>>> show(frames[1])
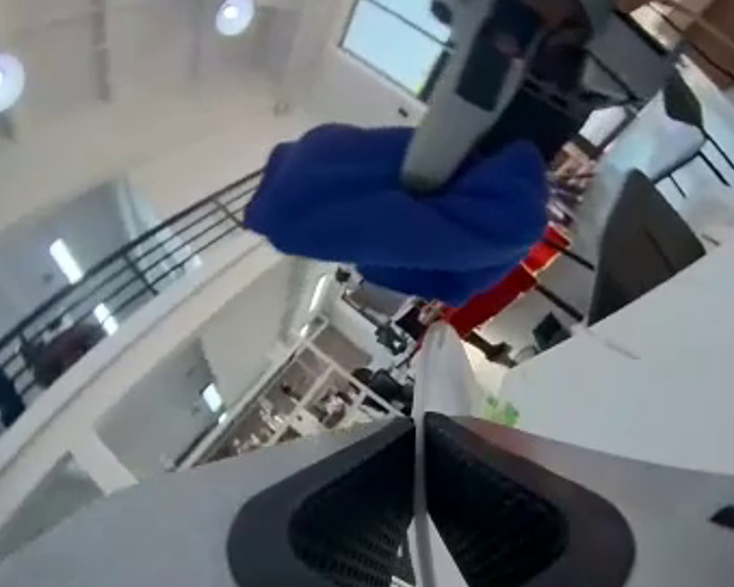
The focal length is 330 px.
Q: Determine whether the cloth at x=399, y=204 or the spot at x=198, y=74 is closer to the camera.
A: the cloth at x=399, y=204
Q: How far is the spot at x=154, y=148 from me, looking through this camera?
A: approx. 4.2 m
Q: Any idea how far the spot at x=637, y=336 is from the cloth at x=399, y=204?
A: approx. 0.5 m
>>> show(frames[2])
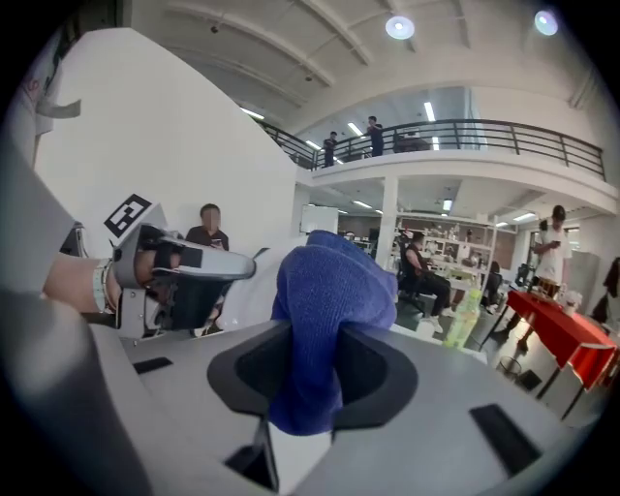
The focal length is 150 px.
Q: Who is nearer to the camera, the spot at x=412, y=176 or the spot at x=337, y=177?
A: the spot at x=412, y=176
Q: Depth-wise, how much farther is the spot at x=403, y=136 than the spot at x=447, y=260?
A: approx. 0.5 m
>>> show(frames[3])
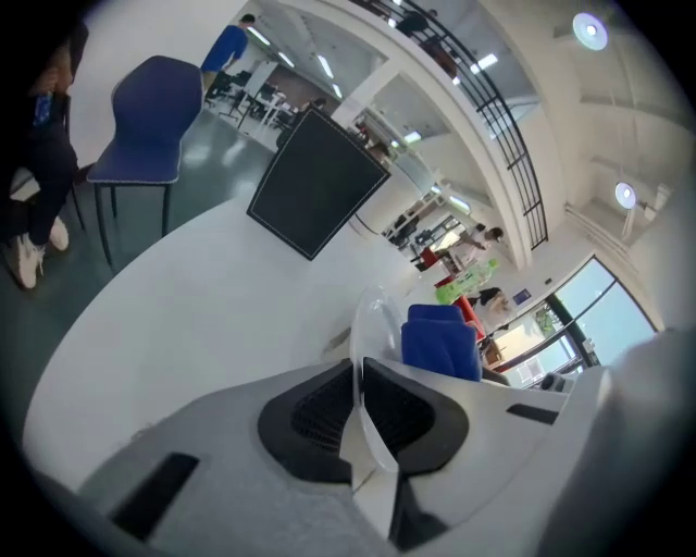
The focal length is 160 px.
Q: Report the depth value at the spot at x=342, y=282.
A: approx. 0.2 m
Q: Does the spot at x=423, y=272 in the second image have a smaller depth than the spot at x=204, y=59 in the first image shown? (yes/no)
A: yes
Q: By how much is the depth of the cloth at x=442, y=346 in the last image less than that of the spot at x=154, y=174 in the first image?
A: 3.9 m
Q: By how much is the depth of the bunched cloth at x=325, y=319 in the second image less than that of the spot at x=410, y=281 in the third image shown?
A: 0.3 m
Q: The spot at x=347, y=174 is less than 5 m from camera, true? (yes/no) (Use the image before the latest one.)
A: yes
